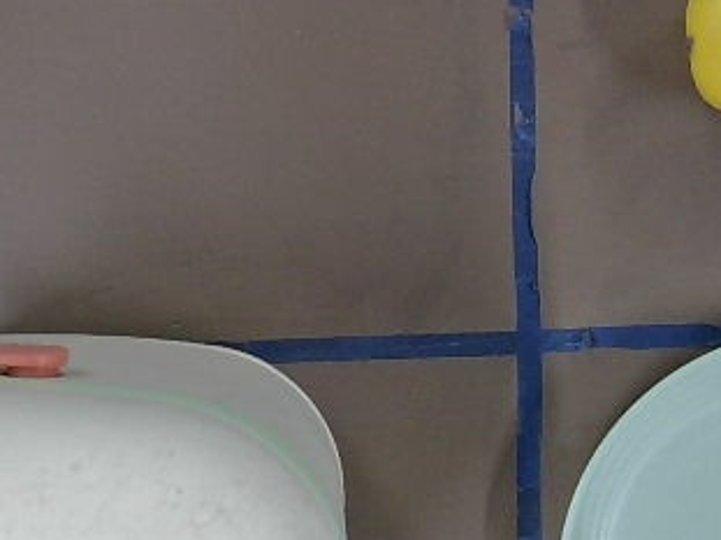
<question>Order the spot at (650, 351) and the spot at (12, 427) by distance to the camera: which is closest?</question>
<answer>The spot at (12, 427).</answer>
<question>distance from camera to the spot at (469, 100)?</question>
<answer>Around 43.7 centimetres.</answer>
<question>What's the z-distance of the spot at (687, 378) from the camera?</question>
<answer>Around 42.6 centimetres.</answer>
